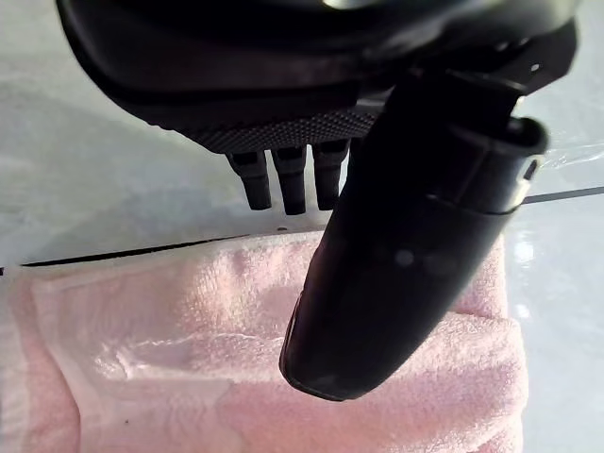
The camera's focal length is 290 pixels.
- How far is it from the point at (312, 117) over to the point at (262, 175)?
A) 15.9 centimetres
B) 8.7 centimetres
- B
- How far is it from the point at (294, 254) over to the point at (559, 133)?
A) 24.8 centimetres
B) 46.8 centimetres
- A
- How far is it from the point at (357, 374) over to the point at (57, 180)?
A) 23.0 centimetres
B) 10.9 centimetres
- A
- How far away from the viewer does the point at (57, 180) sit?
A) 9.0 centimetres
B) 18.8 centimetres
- B
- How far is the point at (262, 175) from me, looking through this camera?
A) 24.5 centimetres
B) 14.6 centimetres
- B
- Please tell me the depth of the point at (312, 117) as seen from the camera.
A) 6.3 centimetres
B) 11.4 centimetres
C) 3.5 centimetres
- A
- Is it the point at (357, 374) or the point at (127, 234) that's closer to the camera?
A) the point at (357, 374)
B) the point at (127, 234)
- A
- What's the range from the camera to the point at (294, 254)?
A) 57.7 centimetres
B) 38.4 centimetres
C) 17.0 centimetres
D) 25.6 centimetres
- C
